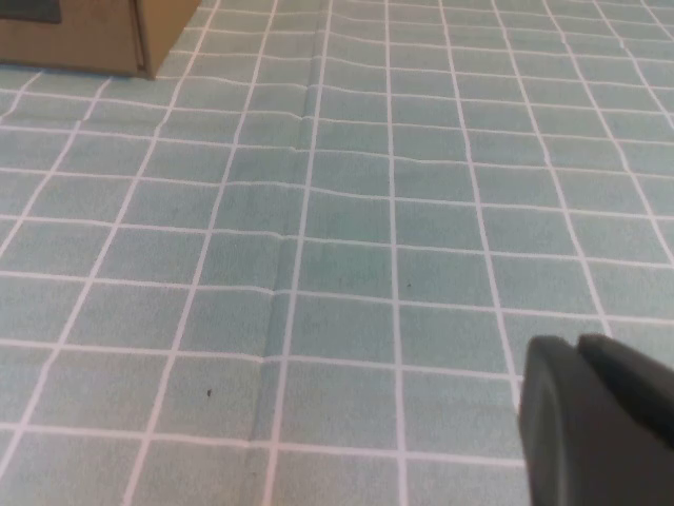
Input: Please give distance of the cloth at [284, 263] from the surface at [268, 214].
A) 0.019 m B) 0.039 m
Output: B
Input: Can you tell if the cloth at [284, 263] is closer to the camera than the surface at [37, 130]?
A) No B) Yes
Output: B
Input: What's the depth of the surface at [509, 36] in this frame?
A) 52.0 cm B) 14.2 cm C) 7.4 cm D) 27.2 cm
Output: A
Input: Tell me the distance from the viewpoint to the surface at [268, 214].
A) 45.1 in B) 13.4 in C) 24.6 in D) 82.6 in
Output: B
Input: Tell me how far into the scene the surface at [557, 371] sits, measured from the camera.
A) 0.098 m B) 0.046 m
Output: A
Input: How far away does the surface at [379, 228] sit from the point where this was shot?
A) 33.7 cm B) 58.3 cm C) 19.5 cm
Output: A
